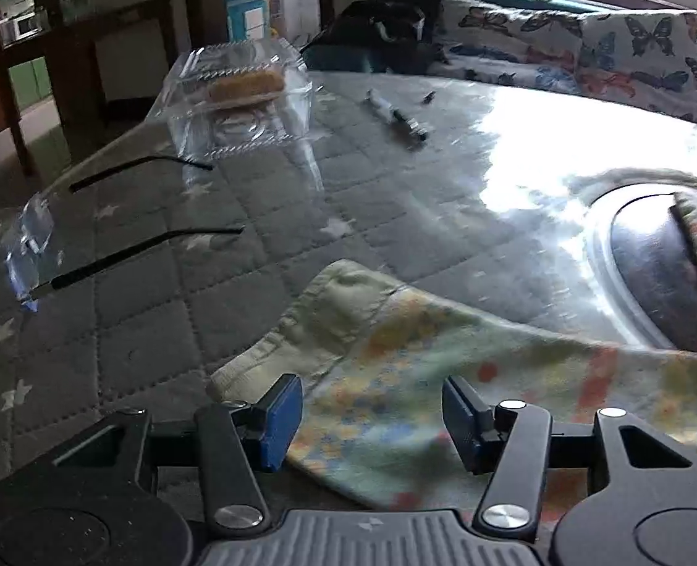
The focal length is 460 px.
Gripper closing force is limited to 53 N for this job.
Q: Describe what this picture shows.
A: A gripper is held over a patterned cloth on a grey quilted surface, with a pair of glasses, a clear plastic container and a pen-like object nearby.
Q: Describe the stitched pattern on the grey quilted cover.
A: Diamond quilting with pale stars
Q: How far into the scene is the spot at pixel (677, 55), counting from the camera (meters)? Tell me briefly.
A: Approximately 1.30 m.
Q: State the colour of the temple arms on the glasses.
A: The temple arms are black.
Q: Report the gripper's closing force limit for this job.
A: The closing force limit is 53 N.
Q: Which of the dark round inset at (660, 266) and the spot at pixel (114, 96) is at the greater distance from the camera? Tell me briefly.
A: The spot at pixel (114, 96).
